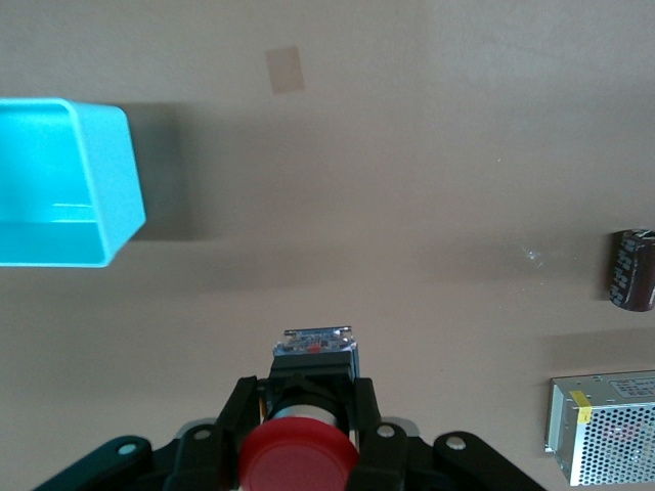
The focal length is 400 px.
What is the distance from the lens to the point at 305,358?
16.0 cm

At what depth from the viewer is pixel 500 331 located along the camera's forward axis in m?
0.356

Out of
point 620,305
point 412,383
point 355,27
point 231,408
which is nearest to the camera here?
point 231,408

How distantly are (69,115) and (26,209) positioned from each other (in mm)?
93

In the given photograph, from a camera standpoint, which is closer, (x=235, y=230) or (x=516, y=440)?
(x=235, y=230)

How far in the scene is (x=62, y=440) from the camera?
425 mm

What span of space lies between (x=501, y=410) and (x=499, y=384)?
3.4 cm

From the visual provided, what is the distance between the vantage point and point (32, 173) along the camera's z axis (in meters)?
0.316

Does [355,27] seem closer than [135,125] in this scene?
Yes

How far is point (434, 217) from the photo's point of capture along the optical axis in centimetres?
31.9

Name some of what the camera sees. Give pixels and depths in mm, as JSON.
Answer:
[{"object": "red button", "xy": [298, 459], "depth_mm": 112}]

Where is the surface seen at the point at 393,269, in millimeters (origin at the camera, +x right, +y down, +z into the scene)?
(53, 17, 337)

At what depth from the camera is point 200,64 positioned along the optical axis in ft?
0.927

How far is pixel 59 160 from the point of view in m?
0.312

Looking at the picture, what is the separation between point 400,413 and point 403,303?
0.414ft

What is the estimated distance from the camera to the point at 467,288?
1.119 ft

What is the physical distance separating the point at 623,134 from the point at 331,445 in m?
0.313

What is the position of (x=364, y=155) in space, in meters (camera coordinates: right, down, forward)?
(0.026, -0.072, 0.302)
